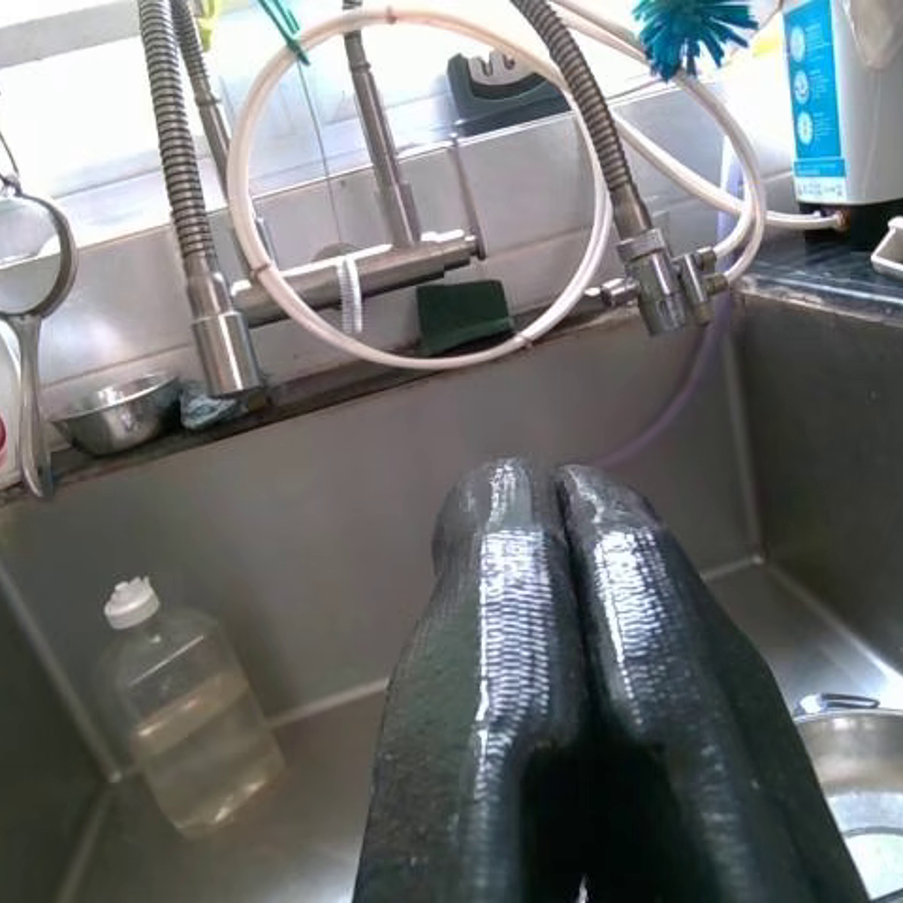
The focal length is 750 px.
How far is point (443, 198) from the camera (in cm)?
52.0
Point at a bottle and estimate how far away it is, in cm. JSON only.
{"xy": [202, 747], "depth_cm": 47.7}
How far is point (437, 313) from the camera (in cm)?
54.2
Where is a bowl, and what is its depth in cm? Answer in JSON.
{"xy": [115, 418], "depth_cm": 48.5}
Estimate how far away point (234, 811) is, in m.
0.491
